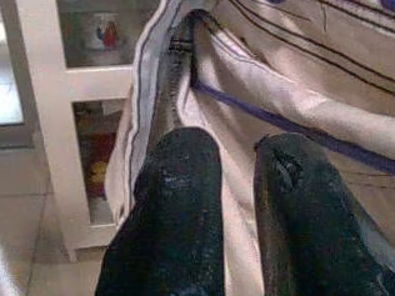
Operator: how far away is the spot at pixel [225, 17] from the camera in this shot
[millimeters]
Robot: 302
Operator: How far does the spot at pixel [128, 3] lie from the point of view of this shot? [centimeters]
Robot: 90.0
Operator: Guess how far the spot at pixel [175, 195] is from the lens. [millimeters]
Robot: 74
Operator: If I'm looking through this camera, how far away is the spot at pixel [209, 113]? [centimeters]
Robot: 33.3
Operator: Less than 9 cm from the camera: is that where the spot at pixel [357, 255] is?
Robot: yes
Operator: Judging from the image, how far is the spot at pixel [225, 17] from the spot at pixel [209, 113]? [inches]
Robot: 2.6
